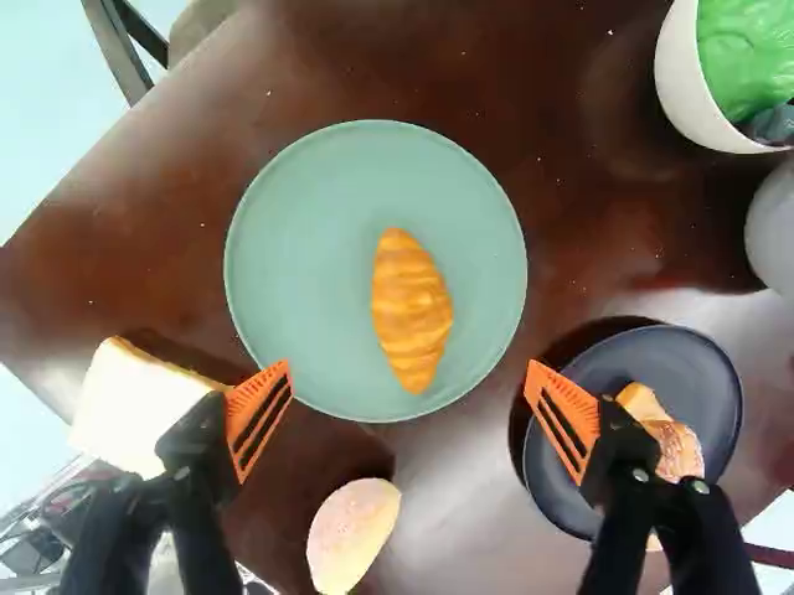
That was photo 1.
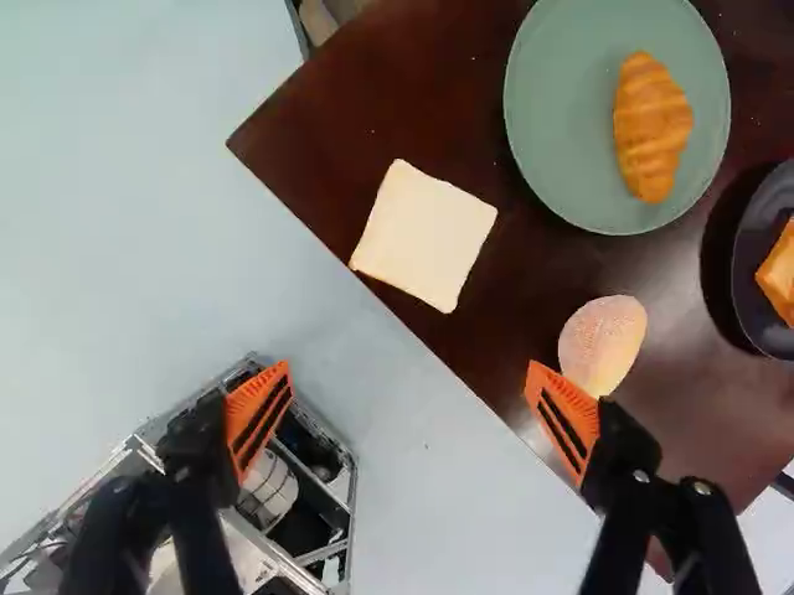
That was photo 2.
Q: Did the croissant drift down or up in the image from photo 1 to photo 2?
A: up
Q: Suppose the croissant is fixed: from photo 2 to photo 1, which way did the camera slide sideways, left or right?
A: right
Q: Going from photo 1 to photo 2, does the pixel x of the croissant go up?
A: yes
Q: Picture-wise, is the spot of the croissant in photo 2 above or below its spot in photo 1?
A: above
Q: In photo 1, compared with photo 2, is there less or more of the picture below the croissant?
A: less
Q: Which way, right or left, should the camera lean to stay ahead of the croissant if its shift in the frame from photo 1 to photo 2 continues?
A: right
